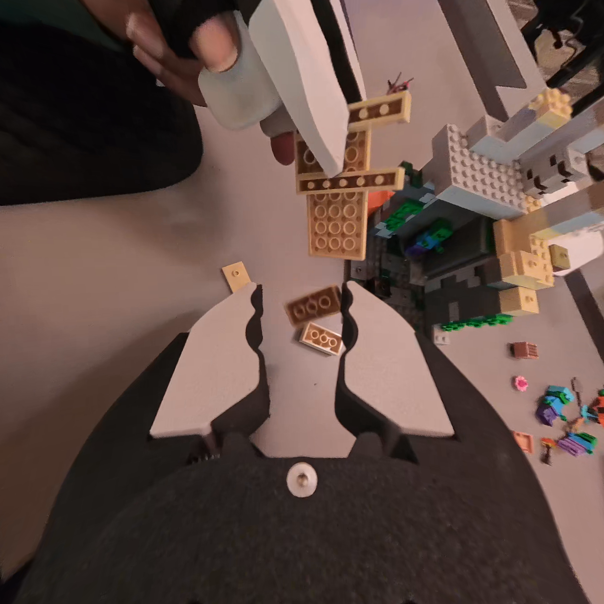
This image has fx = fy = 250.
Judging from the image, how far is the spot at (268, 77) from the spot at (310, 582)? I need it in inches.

Just about 5.6 in.

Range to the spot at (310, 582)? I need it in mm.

About 38 mm.

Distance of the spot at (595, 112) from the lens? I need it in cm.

Its depth is about 14.5 cm.

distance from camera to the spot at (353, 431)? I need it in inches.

Close to 3.0 in.

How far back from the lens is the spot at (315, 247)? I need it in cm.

I'd say 13.8 cm.

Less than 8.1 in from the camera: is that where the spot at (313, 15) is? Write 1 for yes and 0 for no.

1

